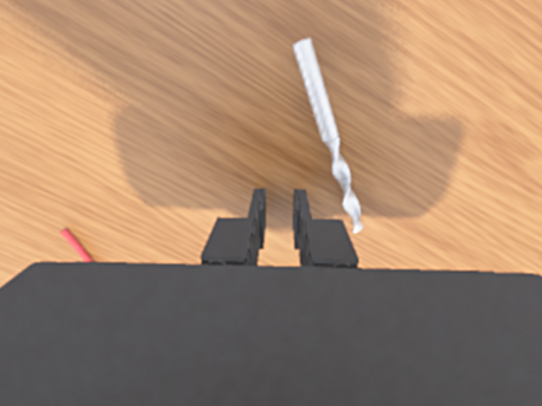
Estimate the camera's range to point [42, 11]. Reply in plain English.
9.6 centimeters, roughly.
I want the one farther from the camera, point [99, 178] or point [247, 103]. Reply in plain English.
Point [99, 178] is farther.
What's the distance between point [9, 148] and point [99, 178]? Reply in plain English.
roughly 4.7 centimeters
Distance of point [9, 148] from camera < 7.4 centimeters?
no
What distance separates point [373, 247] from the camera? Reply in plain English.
14.1 centimeters from the camera.
